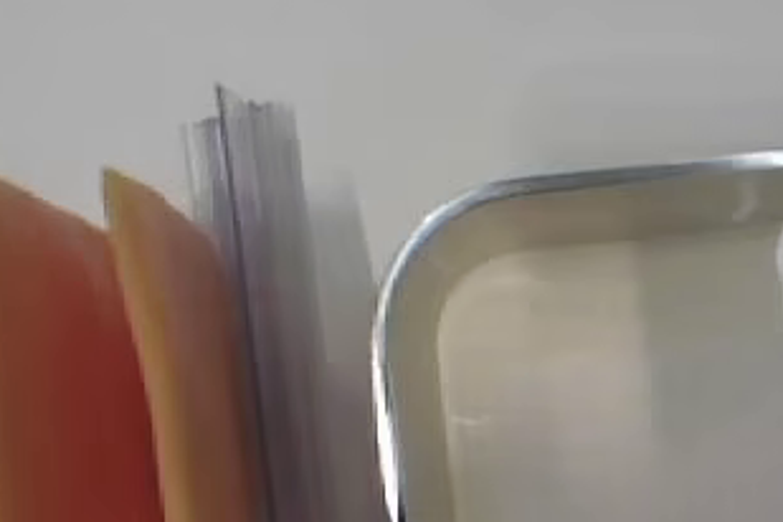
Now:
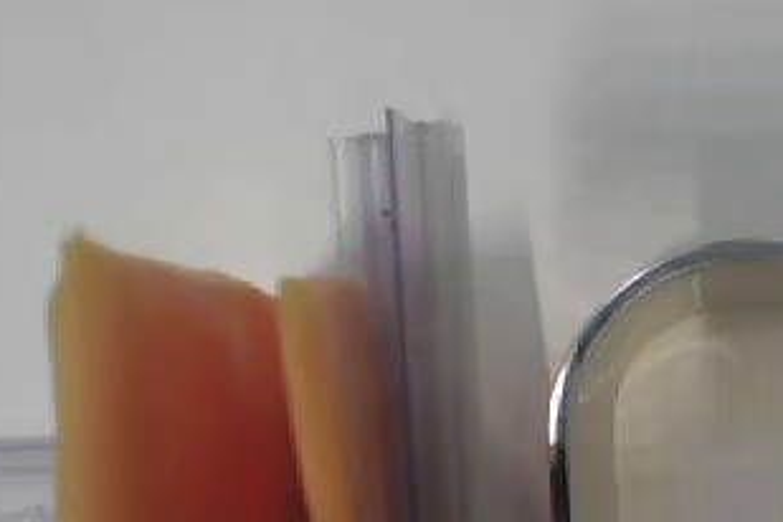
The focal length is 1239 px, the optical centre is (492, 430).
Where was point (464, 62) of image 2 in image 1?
[293, 56]
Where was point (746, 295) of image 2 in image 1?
[539, 240]
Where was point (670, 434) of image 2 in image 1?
[485, 363]
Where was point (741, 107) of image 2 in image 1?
[525, 85]
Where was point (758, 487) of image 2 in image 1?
[562, 405]
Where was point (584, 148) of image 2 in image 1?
[397, 124]
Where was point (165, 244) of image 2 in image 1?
hidden
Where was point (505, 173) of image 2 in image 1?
[332, 148]
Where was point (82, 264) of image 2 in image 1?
out of view
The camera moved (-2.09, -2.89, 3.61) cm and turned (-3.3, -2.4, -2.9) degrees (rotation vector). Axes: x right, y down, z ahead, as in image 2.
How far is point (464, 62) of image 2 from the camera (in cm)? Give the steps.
Same point in image 1: (293, 56)
Lens distortion: small
With the camera's turn undone = (293, 56) rotated by (3.3, 2.4, 2.9) degrees = (364, -29)
Parallax in x = 364 - 464 = -100 px
Pixels from centre = 364 - 492 = -128 px
Depth = (focal length · move right - pixels from centre · move ahead) / parallax = (1239 · (-2.09) - (-128) · 3.61) / (-100) = (-2589.51 - (-462.08)) / (-100) = -2127.43 / (-100) = 21.3 cm
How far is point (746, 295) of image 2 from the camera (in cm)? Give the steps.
Same point in image 1: (539, 240)
Lens distortion: small
With the camera's turn undone = (539, 240) rotated by (3.3, 2.4, 2.9) degrees = (603, 170)
Parallax in x = 603 - 746 = -143 px
Pixels from centre = 603 - 492 = 111 px
Depth = (focal length · move right - pixels from centre · move ahead) / parallax = (1239 · (-2.09) - 111 · 3.61) / (-143) = (-2589.51 - 400.71) / (-143) = -2990.22 / (-143) = 20.9 cm
